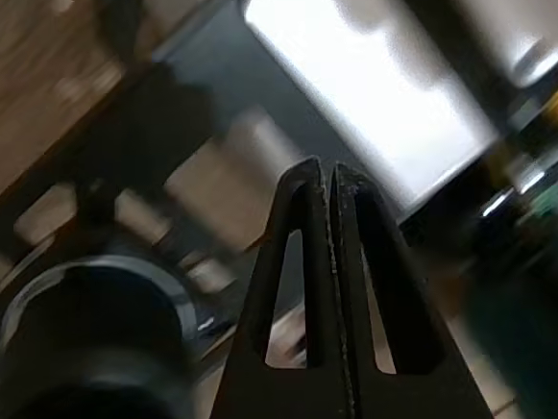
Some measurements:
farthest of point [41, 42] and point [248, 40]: Point [41, 42]
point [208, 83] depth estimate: 276 mm
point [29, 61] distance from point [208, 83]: 623 mm
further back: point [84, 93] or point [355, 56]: Point [84, 93]
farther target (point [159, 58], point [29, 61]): Point [29, 61]
